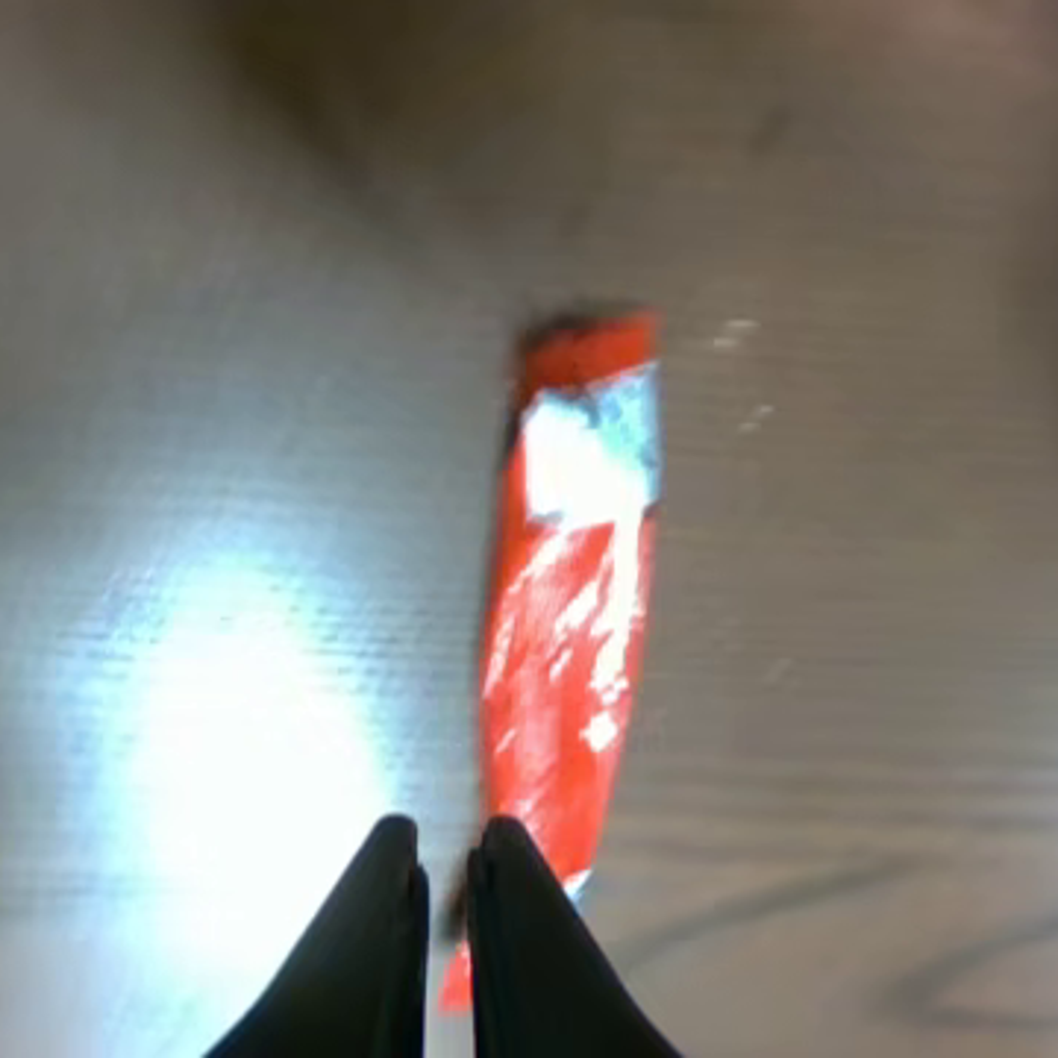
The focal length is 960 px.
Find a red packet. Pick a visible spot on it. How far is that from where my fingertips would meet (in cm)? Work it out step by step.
Where the fingertips would meet: at (429, 868), depth ≈ 9.5 cm
Red packet: at (580, 498), depth ≈ 18.6 cm
Ahead = object depth − fingertip depth = 18.6 − 9.5 = 9.1 cm
Right of the fingertips ≈ 2.8 cm
Down from the fingertips ≈ -4.0 cm
Total distance = √(ahead² + right² + down²) = √(9.1² + 2.8² + (-4.0)²) = 10.3 cm
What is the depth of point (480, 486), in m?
0.182
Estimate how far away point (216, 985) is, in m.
0.216
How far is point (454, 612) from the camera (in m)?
0.191
